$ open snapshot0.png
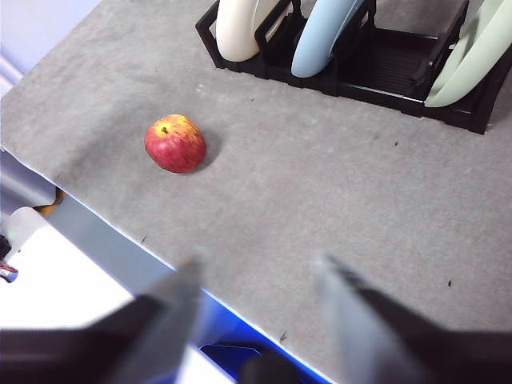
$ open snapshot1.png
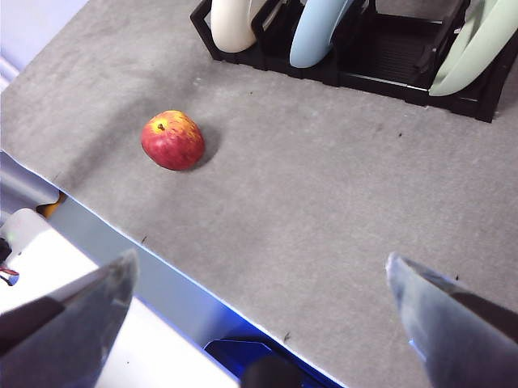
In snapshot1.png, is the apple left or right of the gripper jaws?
Left.
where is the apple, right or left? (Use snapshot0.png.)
Left.
